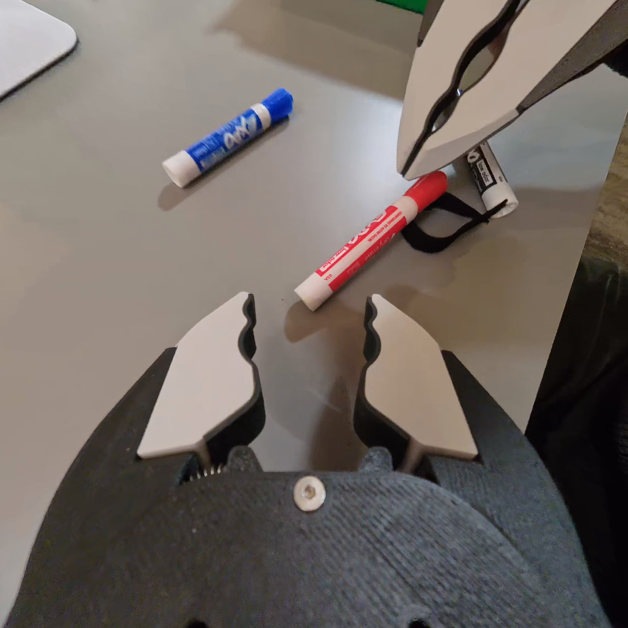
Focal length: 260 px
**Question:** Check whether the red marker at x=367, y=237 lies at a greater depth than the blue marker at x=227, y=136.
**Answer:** No

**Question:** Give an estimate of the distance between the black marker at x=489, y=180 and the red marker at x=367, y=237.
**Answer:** Roughly 11.7 centimetres in a straight line.

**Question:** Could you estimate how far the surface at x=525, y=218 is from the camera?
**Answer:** The depth is 20.5 centimetres.

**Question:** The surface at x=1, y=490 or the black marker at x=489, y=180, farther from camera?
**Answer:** The black marker at x=489, y=180.

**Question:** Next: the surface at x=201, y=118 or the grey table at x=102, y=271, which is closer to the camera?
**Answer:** The grey table at x=102, y=271 is closest.

